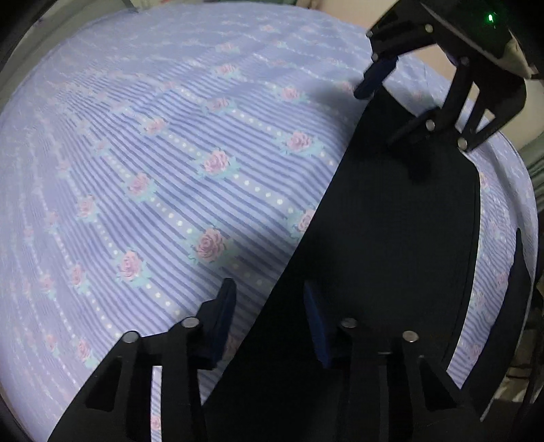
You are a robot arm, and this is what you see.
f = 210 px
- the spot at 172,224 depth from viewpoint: 14.1 cm.
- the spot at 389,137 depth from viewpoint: 16.4 cm.
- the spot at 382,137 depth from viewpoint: 16.4 cm.
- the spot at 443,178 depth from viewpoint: 15.7 cm.
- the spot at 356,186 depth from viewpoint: 14.9 cm.
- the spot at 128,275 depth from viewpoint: 12.9 cm.
